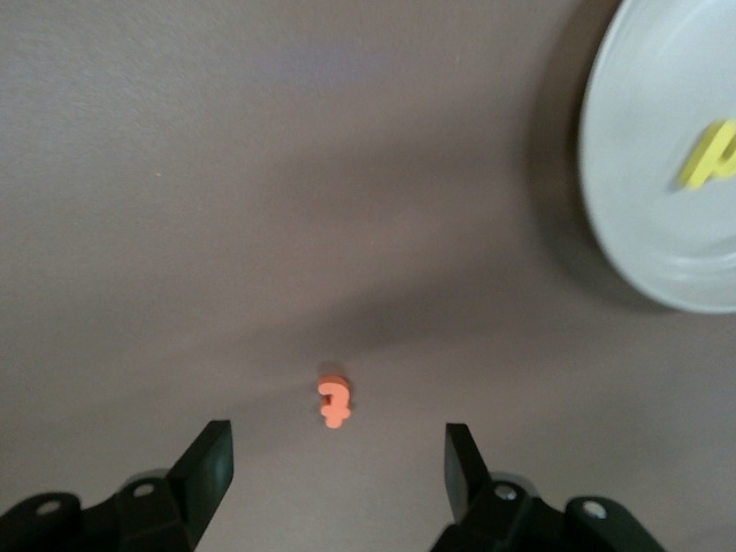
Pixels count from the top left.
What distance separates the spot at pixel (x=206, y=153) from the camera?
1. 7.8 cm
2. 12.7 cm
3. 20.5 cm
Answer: 3. 20.5 cm
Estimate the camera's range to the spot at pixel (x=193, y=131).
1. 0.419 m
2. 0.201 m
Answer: 2. 0.201 m
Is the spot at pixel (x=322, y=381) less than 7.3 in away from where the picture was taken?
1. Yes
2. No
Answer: 2. No
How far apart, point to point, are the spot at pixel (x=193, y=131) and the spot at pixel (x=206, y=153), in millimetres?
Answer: 11 mm
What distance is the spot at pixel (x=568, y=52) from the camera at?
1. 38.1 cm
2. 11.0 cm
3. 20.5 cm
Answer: 3. 20.5 cm
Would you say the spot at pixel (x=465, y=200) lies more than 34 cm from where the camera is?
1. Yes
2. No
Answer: 2. No
